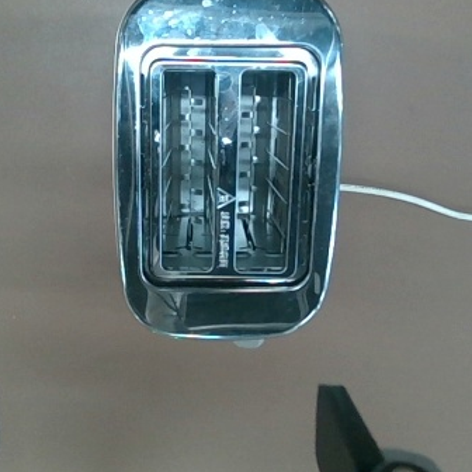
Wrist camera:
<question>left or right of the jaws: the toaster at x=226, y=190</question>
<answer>right</answer>
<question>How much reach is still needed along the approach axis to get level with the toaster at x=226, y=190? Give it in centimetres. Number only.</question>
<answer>21.4</answer>
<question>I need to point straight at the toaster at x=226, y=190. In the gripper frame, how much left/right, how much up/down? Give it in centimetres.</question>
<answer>right 3.3, up 4.1</answer>
